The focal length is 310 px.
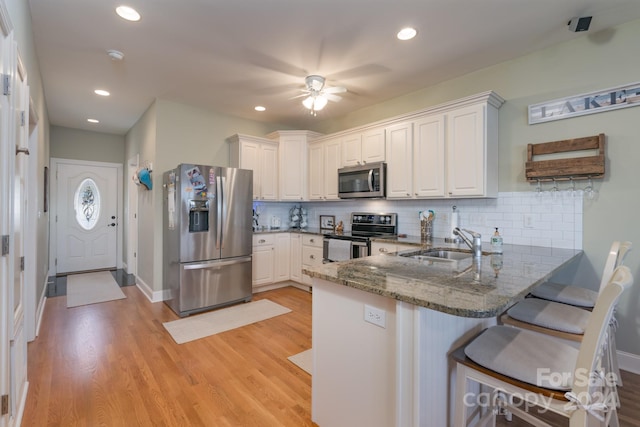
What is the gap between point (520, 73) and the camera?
3008 mm

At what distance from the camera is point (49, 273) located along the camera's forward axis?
18.1 ft

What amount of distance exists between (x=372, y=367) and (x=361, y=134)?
10.5ft

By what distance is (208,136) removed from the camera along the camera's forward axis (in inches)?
179

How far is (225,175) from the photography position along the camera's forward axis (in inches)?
152

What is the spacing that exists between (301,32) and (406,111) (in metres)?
1.87

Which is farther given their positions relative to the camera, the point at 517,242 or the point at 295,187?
the point at 295,187

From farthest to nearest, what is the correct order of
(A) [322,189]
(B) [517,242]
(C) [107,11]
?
1. (A) [322,189]
2. (B) [517,242]
3. (C) [107,11]

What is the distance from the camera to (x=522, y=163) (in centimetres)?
299

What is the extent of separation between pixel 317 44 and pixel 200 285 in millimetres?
2917

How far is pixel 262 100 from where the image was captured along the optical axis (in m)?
4.17

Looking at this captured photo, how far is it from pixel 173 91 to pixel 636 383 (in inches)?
206

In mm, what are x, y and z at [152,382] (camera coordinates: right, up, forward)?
(-1232, -1243, 2258)

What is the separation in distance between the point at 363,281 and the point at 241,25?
2.29 m

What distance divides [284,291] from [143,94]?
3.30 meters

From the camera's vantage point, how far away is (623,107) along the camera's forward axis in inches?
97.2

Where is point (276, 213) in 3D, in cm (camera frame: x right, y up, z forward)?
(-75, 0, 527)

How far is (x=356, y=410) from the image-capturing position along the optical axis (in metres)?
1.51

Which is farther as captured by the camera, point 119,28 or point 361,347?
point 119,28

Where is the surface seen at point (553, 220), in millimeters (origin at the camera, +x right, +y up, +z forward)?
(2135, -64, 2807)

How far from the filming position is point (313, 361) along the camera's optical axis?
171 cm

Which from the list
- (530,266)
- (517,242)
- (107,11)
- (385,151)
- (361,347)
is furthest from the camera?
(385,151)
